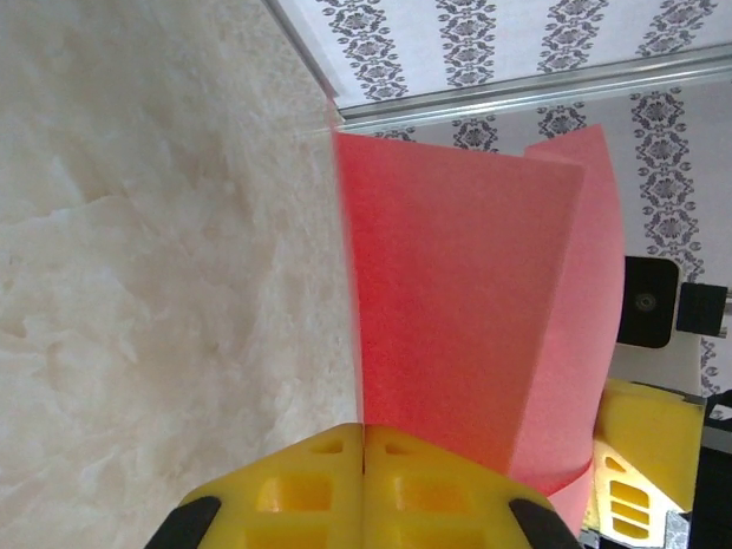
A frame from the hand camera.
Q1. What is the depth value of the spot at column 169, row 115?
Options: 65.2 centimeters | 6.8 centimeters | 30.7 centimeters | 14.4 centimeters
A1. 30.7 centimeters

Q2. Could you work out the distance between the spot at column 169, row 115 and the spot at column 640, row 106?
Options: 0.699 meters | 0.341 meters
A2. 0.699 meters

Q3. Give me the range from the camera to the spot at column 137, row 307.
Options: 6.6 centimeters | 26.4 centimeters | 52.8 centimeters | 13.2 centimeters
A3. 26.4 centimeters

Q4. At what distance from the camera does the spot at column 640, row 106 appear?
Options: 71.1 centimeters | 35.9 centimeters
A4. 71.1 centimeters

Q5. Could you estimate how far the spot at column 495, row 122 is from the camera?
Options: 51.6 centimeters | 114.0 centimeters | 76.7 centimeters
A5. 76.7 centimeters

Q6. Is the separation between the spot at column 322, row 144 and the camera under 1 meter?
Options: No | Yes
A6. Yes

